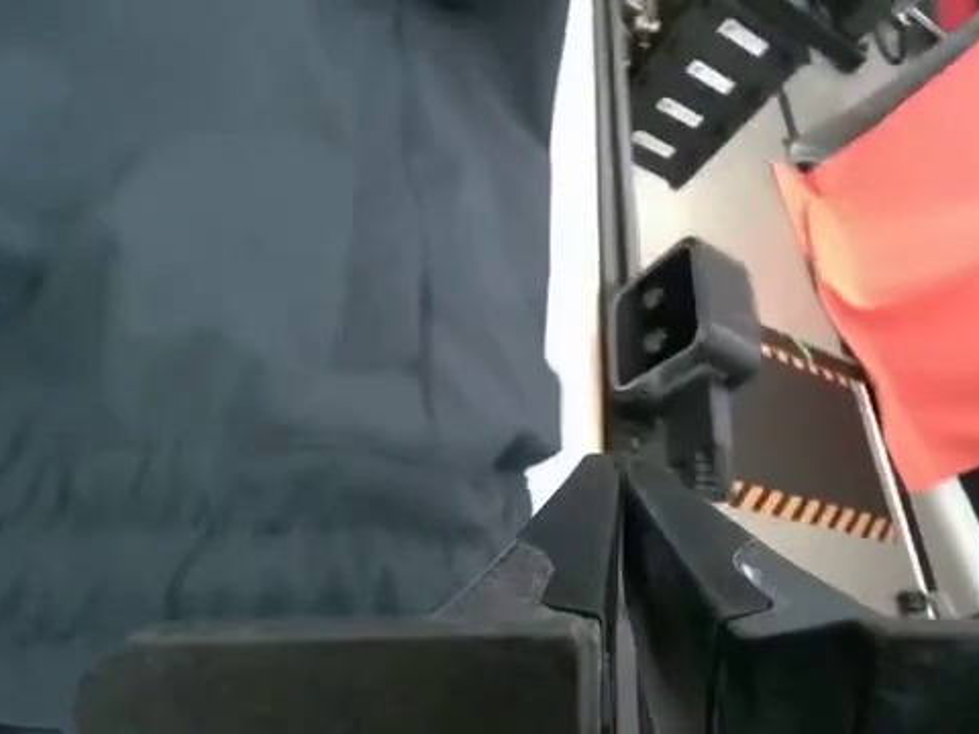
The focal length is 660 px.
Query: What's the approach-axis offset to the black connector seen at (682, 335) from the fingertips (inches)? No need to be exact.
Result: 4
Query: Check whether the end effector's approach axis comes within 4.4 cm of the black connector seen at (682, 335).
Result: Yes.
